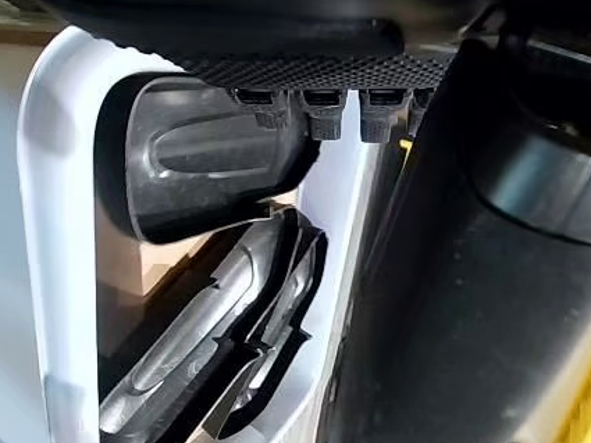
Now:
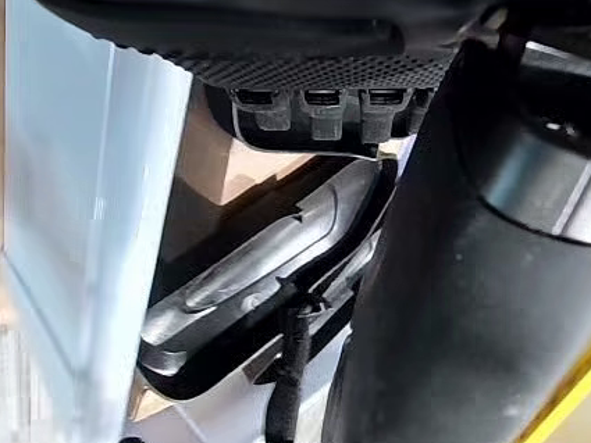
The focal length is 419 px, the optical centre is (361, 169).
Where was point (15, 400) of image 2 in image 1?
out of view
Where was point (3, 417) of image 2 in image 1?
out of view
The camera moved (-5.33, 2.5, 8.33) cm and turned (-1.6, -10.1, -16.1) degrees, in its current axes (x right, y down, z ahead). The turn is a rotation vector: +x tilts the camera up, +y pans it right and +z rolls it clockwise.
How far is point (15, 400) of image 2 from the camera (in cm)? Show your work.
Same point in image 1: out of view, so can't triangulate
Depth by eye ≈ 78.7 cm
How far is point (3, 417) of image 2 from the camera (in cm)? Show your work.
Same point in image 1: out of view, so can't triangulate
Depth by eye ≈ 78.6 cm
